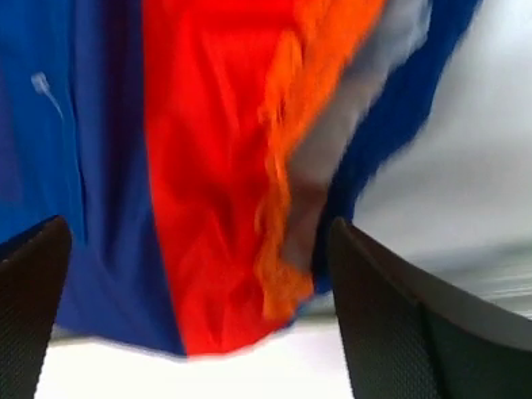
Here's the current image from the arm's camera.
[request] Robot, is the waistband at (321,12) under 0.05 meters from your finger tips?
[reply] no
